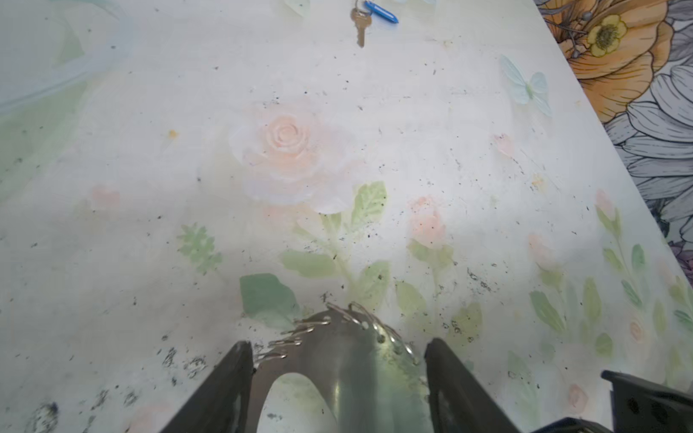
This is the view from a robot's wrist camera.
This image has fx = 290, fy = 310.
What's the camera's distance to the spot at pixel (384, 104)? Measure in centimeters. A rough figure will do. 31 cm.
Of the spot at pixel (626, 388) and the spot at pixel (385, 311), which sits deeper in the scene? The spot at pixel (385, 311).
camera to the spot at pixel (183, 384) distance pls
Measure in centimeters. A rough figure will do. 18 cm.
How far back from the lens is the spot at pixel (277, 31)? Measure in centimeters. A rough figure will do. 27 cm.
Can you tell how far the spot at pixel (399, 239) is from the camera? Measure in centimeters. A rough figure will do. 27 cm.
Could you tell me how far apart the spot at pixel (399, 239) and the spot at pixel (277, 31) really are? Measure in centimeters. A rough figure will do. 23 cm.
I want to know how far the spot at pixel (385, 311) is from the spot at pixel (626, 388). Measure in centimeters. A rough figure will do. 14 cm.
Estimate the distance from the camera to the spot at pixel (333, 149). Measure in centimeters. A rough figure will do. 26 cm.
